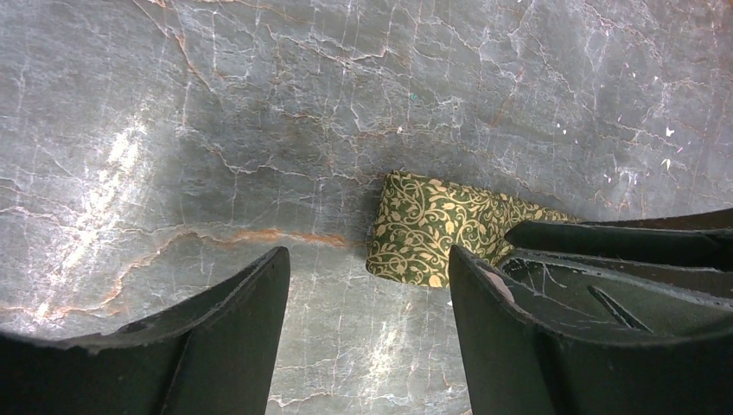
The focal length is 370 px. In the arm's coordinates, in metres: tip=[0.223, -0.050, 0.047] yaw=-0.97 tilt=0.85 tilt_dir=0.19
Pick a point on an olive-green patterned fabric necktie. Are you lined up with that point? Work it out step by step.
Olive-green patterned fabric necktie: pixel (436, 215)
Where the gripper would land, going straight down: (334, 237)
Gap right in the image ≈ 0.033 m
Gap up in the image ≈ 0.013 m
Image right, in the arm's axes = (cos(yaw), sin(yaw)) = (cos(-0.97), sin(-0.97)) = (0.565, -0.825)
Image up, in the arm's axes = (-sin(yaw), cos(yaw)) = (0.825, 0.565)
Move = gap right × image right + gap up × image up = 0.033 × (0.565, -0.825) + 0.013 × (0.825, 0.565) = (0.029, -0.020) m
Goal = tip + move = (0.223, -0.050) + (0.029, -0.020) = (0.252, -0.070) m
Distance to move = √(0.029² + (-0.020)²) = 0.035 m
Lined up (within 0.02 m)? 0.035 ≥ 0.02, so no
